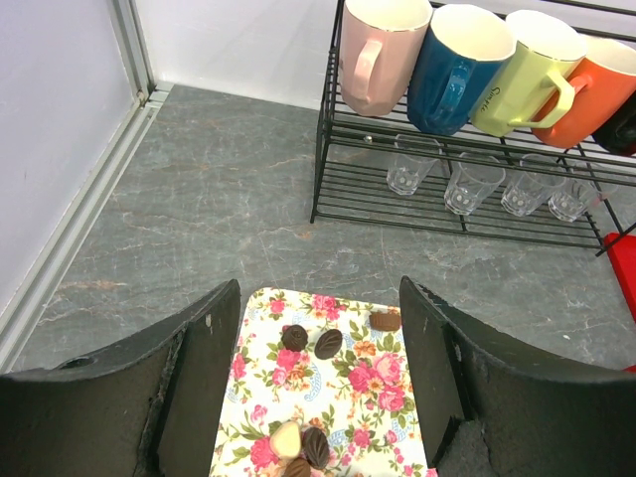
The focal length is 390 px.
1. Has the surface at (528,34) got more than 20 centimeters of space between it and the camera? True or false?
true
